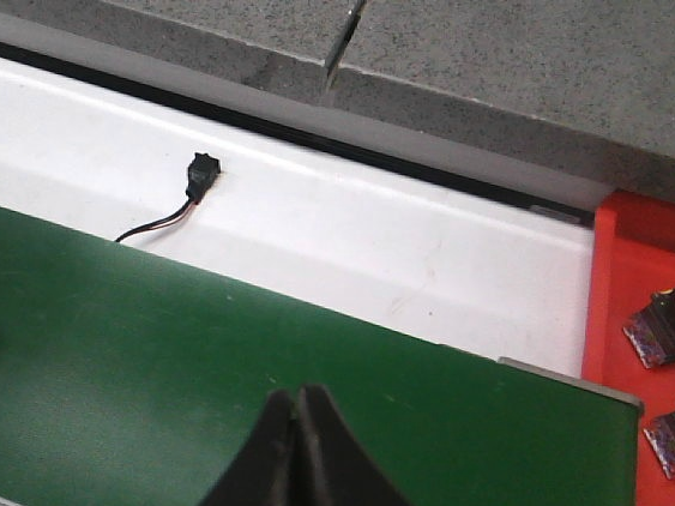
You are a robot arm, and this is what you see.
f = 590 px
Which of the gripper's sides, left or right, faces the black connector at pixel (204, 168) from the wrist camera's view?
Left.
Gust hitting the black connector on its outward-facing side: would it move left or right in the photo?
Right.
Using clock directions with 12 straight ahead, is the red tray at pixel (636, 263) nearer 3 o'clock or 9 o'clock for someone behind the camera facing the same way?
3 o'clock.
